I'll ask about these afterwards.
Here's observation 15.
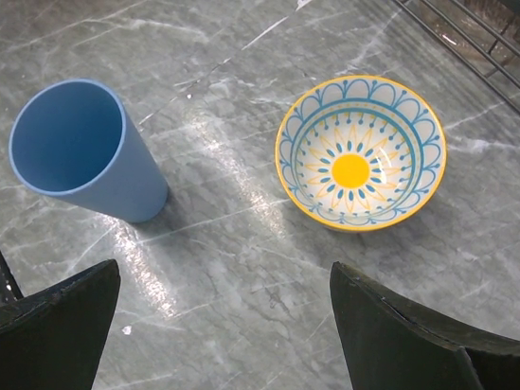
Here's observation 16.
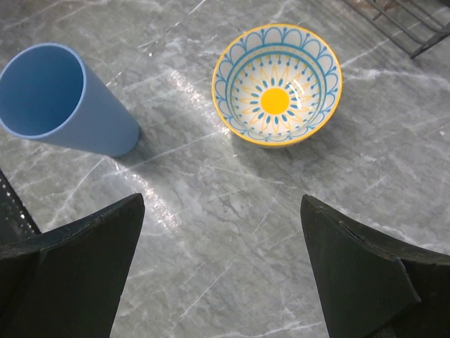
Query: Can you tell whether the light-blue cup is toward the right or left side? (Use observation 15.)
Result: left
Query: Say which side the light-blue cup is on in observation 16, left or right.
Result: left
